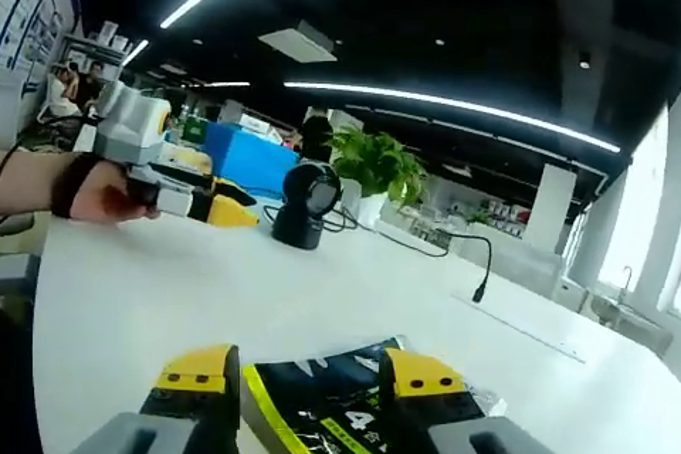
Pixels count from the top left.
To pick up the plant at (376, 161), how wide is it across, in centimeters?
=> roughly 19.9 cm
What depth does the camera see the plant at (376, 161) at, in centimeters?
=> roughly 90.3 cm
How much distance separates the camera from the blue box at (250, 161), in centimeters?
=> roughly 73.3 cm
